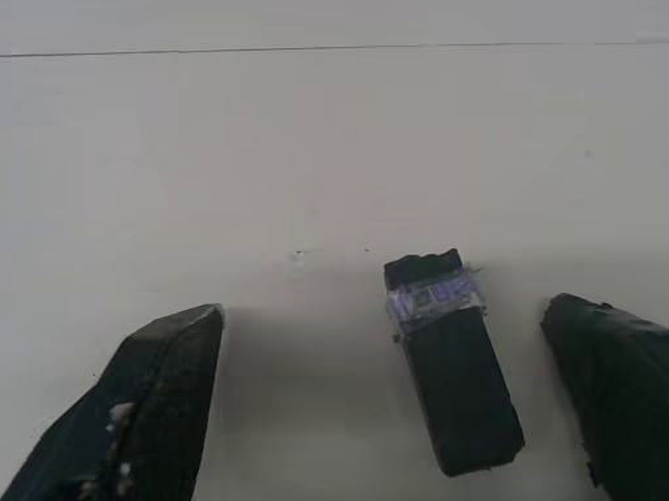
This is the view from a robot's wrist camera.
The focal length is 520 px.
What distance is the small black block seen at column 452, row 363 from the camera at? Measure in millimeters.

Roughly 92mm.

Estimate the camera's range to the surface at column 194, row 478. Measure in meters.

Roughly 0.081m.

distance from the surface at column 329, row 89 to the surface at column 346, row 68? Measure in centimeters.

Roughly 0.9cm.

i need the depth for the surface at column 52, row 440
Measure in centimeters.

Roughly 6.1cm.

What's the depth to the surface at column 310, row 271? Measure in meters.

Roughly 0.117m.

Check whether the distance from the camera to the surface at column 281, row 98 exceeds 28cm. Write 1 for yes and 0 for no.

0

